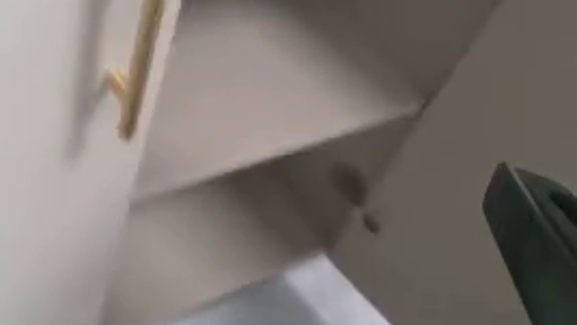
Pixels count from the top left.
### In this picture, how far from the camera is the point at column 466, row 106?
The point at column 466, row 106 sits 0.779 meters from the camera.

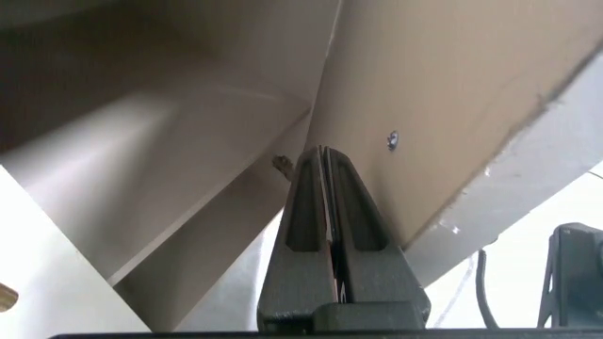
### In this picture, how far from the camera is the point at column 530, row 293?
The point at column 530, row 293 sits 0.713 meters from the camera.

